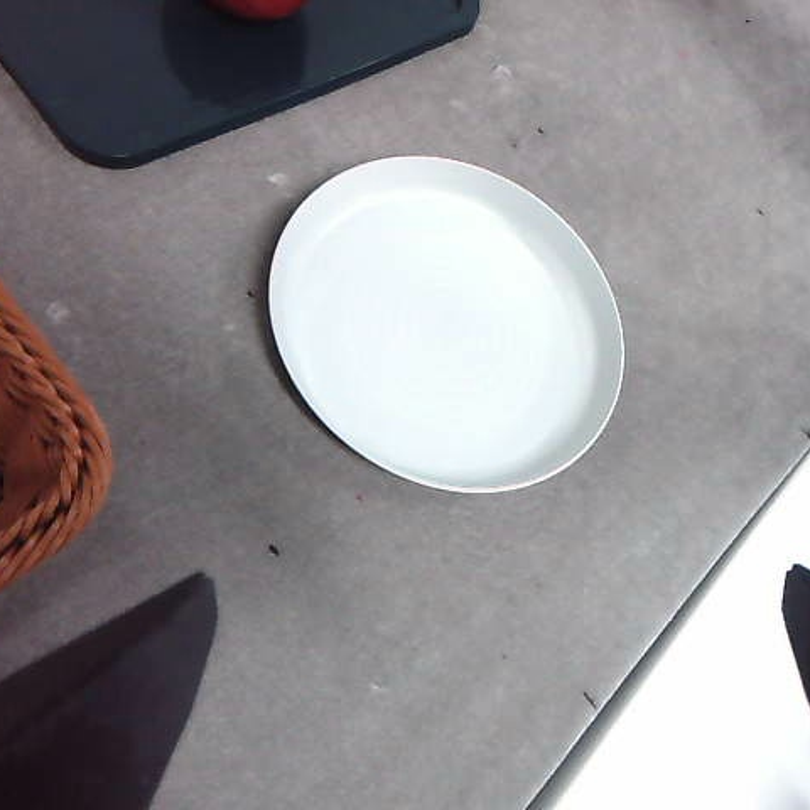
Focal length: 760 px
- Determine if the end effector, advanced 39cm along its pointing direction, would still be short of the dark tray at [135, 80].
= nope
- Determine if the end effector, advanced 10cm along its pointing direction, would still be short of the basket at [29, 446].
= yep
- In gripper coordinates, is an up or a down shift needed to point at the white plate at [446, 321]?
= down
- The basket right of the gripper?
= nope
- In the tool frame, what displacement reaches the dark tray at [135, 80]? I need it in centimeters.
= left 18.1 / up 8.8 / forward 30.5
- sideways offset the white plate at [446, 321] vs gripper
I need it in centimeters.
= left 3.0
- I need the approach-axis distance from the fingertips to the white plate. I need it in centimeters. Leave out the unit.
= 28.5
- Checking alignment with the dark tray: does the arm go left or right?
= left
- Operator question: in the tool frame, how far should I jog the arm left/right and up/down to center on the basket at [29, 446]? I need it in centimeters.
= left 16.3 / down 3.5
